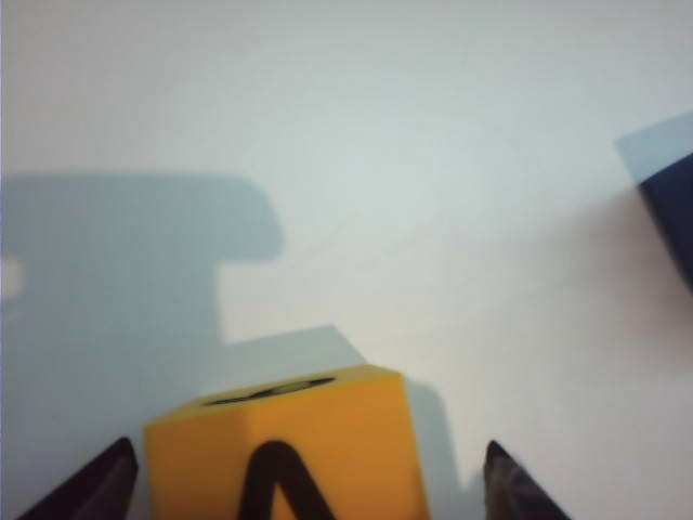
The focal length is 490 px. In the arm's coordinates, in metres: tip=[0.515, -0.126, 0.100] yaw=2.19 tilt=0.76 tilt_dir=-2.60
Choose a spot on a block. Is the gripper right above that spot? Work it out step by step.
Block: at (316, 446)
Going straight down, the gripper lands at: (307, 458)
Offset right in the image ≈ 0.002 m
Offset up in the image ≈ 0.002 m
Image right, in the arm's axes = (cos(yaw), sin(yaw)) = (cos(2.19), sin(2.19)) = (-0.580, 0.814)
Image up, in the arm's axes = (-sin(yaw), cos(yaw)) = (-0.814, -0.580)
Move = offset right · image right + offset up · image up = 0.002 · (-0.580, 0.814) + 0.002 · (-0.814, -0.580) = (-0.003, 0.000) m
Target = tip + move = (0.515, -0.126) + (-0.003, 0.000) = (0.512, -0.126) m
Distance to move = √((-0.003)² + 0.000²) = 0.003 m
Lined up (within 0.02 m)? 0.003 < 0.02, so yes
